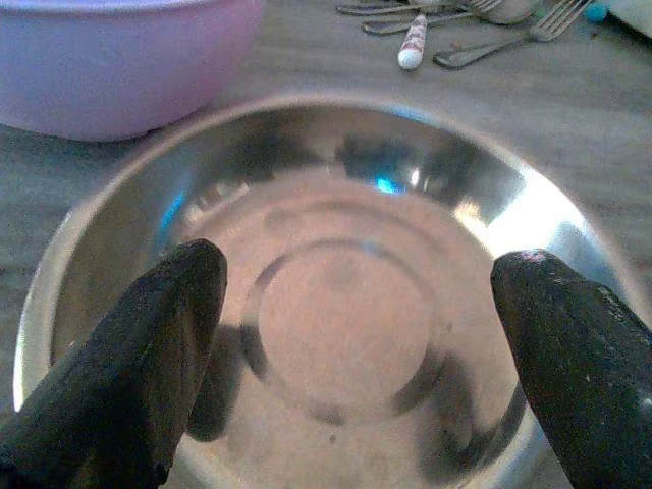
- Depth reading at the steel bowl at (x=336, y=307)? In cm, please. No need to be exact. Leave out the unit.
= 13
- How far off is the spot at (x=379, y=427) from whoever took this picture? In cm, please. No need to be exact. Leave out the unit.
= 11
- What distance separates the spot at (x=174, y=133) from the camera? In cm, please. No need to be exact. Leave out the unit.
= 14
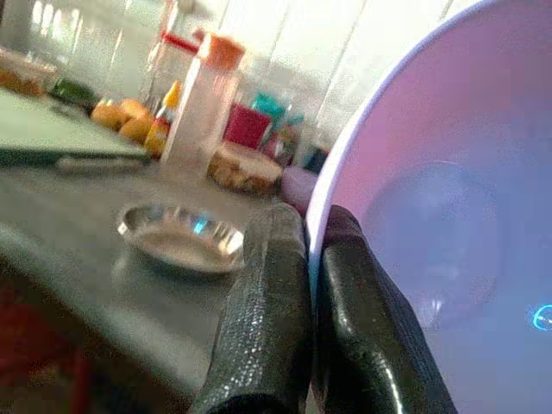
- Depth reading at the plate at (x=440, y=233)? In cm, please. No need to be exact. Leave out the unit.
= 13
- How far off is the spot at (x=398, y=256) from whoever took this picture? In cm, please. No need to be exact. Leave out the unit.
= 13
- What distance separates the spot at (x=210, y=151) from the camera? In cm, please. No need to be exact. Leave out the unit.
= 67
